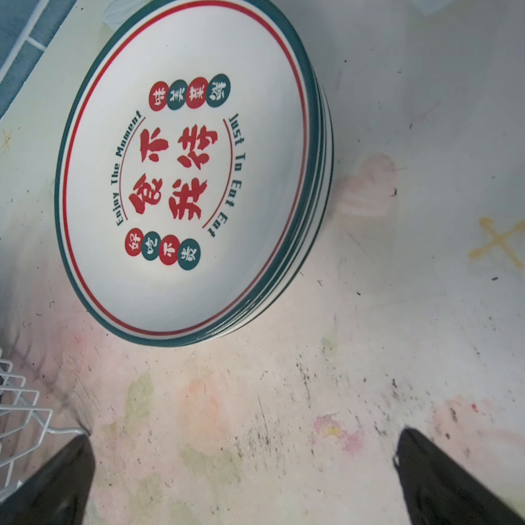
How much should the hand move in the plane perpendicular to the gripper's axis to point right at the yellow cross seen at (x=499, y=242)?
12.3 cm to the right, 3.3 cm up.
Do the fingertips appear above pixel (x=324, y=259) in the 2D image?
No.
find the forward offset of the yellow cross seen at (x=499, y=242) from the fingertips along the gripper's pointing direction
About 7.3 cm.
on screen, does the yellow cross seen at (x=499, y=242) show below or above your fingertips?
Above.
